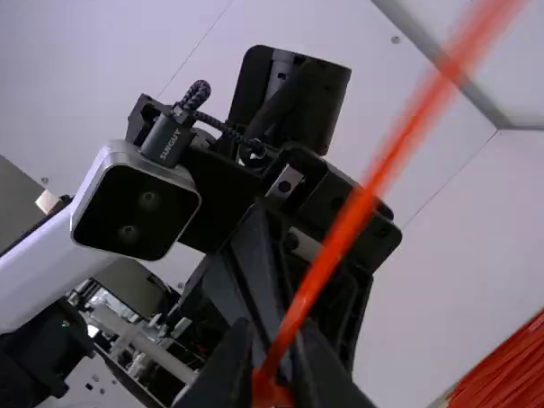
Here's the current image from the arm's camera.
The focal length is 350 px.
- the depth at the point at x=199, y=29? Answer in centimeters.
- Looks like 71.9 cm.
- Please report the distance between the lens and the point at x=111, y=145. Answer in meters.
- Its depth is about 0.140 m.
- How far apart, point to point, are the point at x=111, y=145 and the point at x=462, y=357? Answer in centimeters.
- It's about 49.4 cm.
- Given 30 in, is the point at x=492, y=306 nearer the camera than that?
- yes
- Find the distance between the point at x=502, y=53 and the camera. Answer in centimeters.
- The point at x=502, y=53 sits about 60.1 cm away.
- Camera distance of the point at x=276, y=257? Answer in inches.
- Estimated at 5.3 in.
